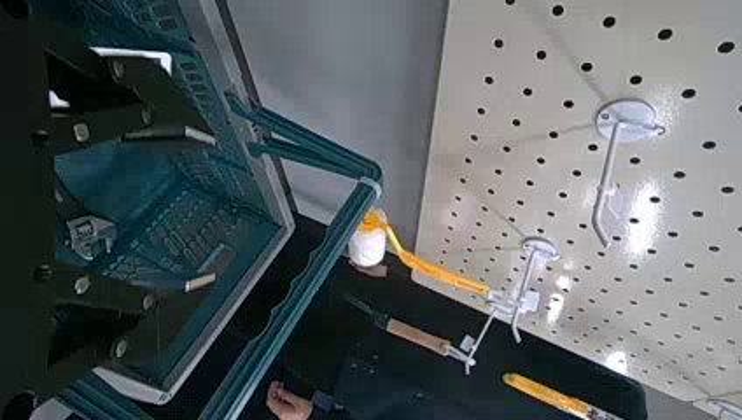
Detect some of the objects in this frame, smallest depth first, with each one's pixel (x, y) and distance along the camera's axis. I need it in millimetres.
white metal pegboard hook: [630, 119], 249 mm
white pegboard: [517, 151], 316 mm
yellow paint roller: [366, 237], 380 mm
white metal pegboard hook: [541, 251], 393 mm
teal plastic basket: [223, 209], 423 mm
wooden handled tool: [441, 347], 510 mm

